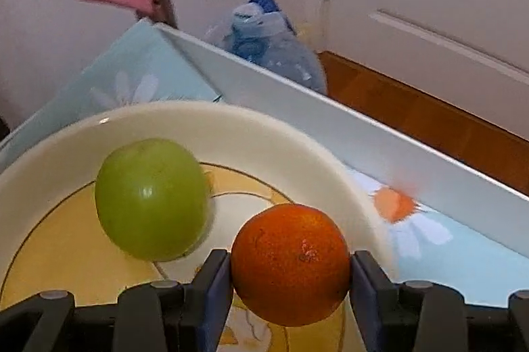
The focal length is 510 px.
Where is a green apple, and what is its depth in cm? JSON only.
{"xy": [150, 182], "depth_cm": 20.3}
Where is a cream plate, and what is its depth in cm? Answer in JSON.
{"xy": [34, 234], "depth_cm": 23.2}
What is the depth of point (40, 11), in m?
0.707
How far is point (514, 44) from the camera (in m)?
1.093
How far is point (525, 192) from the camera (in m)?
1.168
